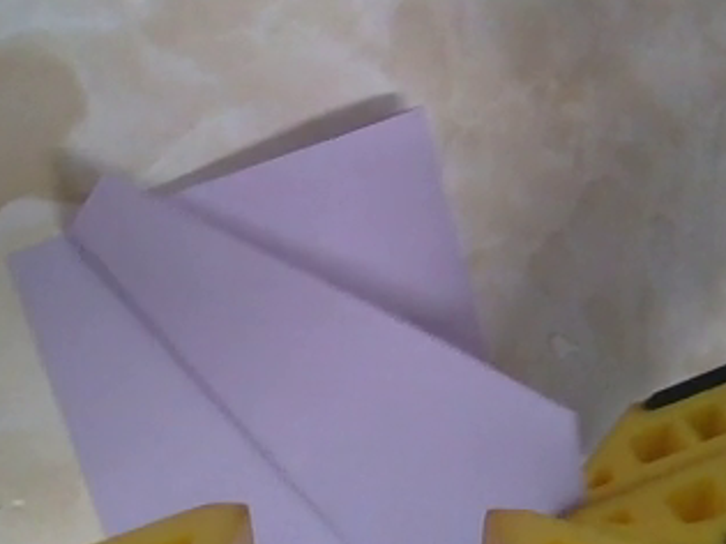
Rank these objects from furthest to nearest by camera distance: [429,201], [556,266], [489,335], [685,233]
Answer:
[685,233] → [556,266] → [489,335] → [429,201]

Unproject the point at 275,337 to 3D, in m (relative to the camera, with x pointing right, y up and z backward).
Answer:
(-0.016, -0.012, -0.171)

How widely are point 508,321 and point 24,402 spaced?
12.5cm

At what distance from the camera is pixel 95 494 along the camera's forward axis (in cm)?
14.5

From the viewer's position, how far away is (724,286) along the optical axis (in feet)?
1.05

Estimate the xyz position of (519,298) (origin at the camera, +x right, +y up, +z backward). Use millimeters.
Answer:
(40, -6, -230)

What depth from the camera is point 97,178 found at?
0.15 metres

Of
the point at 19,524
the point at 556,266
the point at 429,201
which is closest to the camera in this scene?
the point at 19,524

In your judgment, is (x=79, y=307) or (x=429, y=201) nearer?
(x=79, y=307)

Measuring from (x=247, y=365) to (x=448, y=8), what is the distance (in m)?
0.10

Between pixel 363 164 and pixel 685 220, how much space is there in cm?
15.6

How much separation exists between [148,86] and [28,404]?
0.06 metres

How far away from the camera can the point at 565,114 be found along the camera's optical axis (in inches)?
9.87

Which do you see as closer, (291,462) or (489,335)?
(291,462)

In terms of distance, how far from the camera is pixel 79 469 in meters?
0.14

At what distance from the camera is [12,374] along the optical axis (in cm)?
13.6

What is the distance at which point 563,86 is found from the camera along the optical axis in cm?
25.0

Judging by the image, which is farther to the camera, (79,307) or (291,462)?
(291,462)

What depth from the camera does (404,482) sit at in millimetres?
186

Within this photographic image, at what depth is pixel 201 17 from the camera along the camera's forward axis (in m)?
0.16

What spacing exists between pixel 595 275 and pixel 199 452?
14.0 cm

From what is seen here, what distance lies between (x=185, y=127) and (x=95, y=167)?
19 millimetres

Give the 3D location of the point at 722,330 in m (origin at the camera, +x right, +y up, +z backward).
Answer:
(0.125, -0.020, -0.317)
